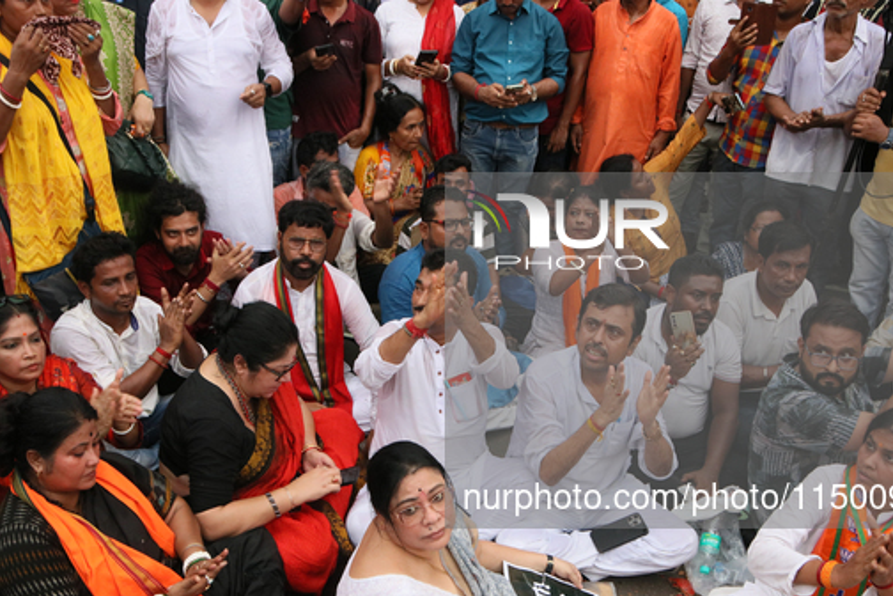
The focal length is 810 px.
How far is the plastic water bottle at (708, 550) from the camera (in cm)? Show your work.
Edge pixels: (712, 519), (704, 574)
Actual size parallel to the image plane: about 21.2 cm
Apparent size = sqrt((712 - 704)^2 + (574 - 519)^2) = 56 px
Distance = focal length * actual size / apparent size = 810 * 21.2 / 56 = 306.6 cm
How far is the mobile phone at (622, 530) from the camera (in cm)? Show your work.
Edge pixels: (593, 542), (645, 522)
Actual size parallel to the image plane: about 20.6 cm
Apparent size = sqrt((645 - 593)^2 + (542 - 522)^2) = 56 px
Distance = focal length * actual size / apparent size = 810 * 20.6 / 56 = 298.0 cm
